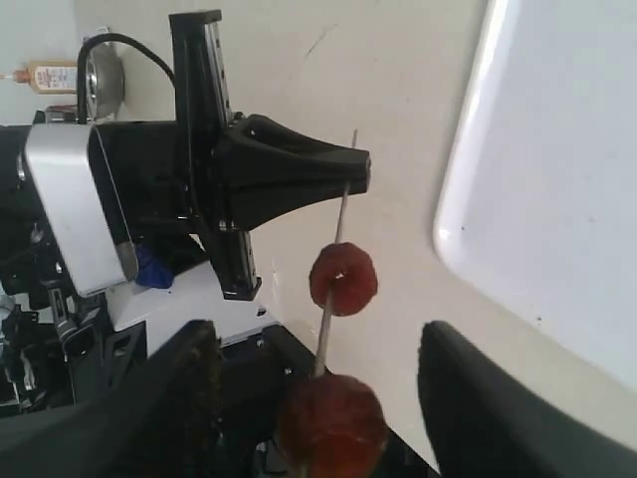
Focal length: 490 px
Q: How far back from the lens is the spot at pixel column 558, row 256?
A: Around 306 millimeters.
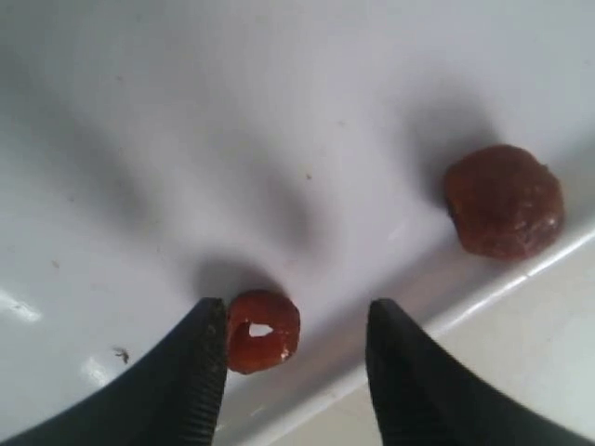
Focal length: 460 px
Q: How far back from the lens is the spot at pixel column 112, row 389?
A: Around 75 millimeters.
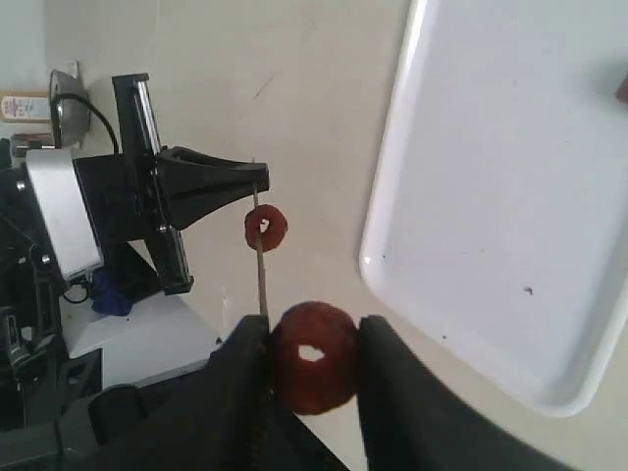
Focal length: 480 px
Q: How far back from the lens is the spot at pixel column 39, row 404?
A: Around 1507 millimeters.
